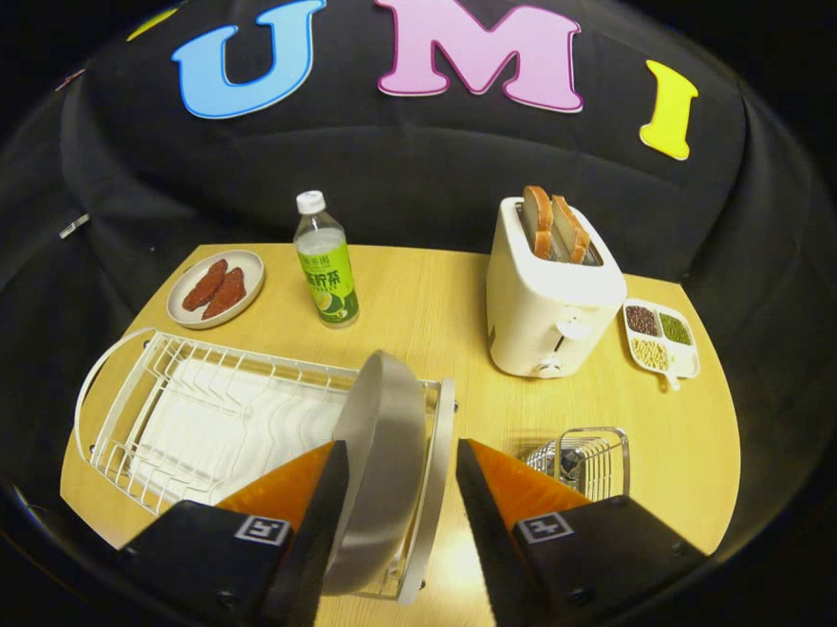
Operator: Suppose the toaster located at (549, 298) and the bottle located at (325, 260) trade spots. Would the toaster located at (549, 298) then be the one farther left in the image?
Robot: yes
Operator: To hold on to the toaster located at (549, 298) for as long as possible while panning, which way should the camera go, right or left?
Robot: right
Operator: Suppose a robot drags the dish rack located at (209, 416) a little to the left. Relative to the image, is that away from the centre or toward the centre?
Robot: away from the centre
